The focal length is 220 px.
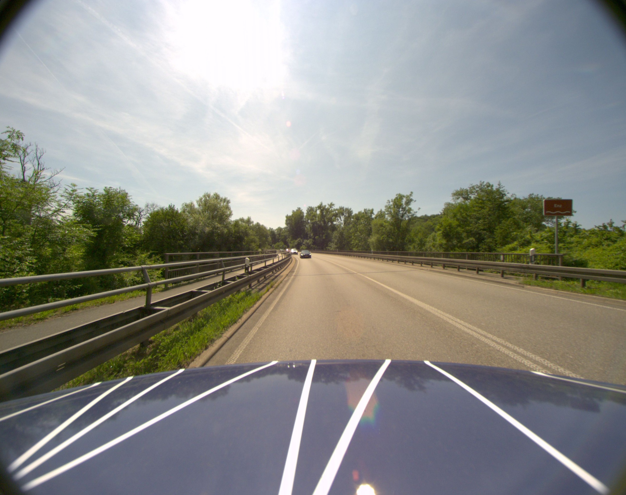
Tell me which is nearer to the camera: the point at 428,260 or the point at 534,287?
the point at 534,287

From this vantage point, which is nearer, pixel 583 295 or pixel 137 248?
pixel 583 295

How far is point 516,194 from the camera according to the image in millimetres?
79012

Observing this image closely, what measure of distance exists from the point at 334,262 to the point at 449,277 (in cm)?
1477

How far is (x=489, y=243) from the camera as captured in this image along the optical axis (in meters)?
23.9

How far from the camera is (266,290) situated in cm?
870

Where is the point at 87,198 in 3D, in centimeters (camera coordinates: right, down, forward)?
(-929, -211, 899)

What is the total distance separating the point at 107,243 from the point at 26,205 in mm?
2962

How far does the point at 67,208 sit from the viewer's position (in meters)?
7.53

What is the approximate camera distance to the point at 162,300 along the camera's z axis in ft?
21.4

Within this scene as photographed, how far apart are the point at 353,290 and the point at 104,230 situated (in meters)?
10.6

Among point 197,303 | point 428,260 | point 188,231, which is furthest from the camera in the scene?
point 188,231

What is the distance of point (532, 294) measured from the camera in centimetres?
691

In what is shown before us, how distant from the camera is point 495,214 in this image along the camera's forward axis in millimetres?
24620

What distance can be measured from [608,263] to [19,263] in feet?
57.7

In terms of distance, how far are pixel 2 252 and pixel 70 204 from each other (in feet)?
11.5

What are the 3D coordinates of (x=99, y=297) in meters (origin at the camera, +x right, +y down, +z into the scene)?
(-8.39, 1.84, 8.58)

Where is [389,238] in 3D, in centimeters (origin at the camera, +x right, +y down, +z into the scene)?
(1203, -189, 3507)

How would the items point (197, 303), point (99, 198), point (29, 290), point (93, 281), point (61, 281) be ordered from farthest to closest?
point (99, 198), point (93, 281), point (61, 281), point (29, 290), point (197, 303)

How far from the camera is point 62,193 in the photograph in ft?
23.7

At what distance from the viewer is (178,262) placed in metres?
33.7

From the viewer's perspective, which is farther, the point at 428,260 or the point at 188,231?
the point at 188,231

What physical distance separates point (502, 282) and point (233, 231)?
3643cm
